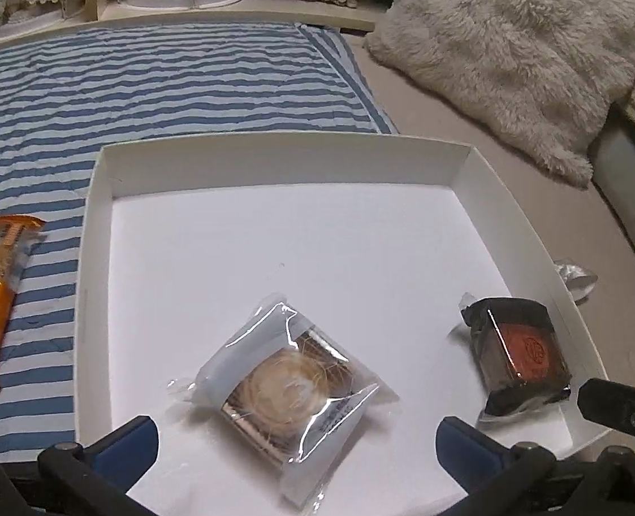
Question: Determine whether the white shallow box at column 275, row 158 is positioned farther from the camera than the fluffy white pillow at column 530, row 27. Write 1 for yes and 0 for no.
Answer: 0

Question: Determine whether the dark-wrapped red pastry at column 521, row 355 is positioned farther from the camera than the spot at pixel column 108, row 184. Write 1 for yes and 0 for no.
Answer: 0

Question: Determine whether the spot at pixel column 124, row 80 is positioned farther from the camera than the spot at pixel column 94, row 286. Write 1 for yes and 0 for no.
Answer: 1

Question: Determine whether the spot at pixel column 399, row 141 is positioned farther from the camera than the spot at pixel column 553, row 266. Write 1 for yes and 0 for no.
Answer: 1

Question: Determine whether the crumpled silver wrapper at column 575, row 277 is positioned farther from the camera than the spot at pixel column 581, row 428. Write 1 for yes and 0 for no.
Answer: 1

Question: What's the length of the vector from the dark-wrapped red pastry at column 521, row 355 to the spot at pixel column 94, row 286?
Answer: roughly 27.5 cm

